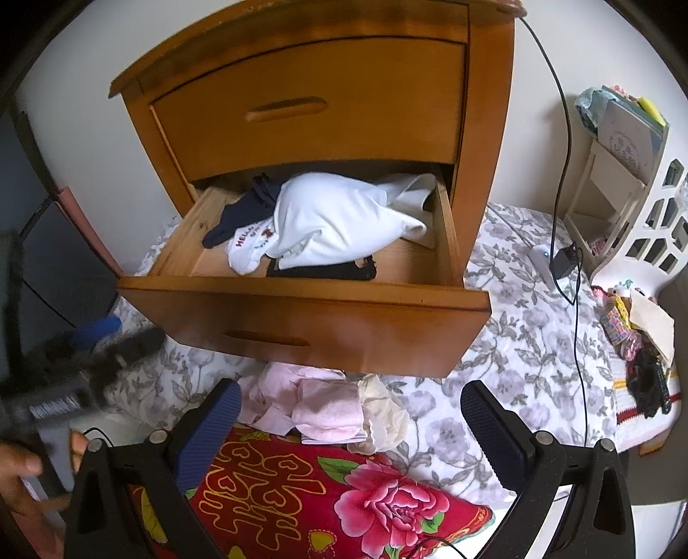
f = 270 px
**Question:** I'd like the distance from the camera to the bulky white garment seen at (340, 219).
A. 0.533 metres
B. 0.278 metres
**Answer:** B

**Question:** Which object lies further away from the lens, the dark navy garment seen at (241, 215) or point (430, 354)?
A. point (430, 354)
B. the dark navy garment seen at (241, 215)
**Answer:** B

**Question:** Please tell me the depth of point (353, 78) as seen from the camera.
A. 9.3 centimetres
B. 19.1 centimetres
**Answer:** B

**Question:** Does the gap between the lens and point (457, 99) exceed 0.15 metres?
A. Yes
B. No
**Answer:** A

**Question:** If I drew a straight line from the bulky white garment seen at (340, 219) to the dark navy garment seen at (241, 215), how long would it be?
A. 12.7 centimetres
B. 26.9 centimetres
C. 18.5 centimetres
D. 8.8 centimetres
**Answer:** C

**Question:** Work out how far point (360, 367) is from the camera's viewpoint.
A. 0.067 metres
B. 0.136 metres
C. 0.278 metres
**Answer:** C

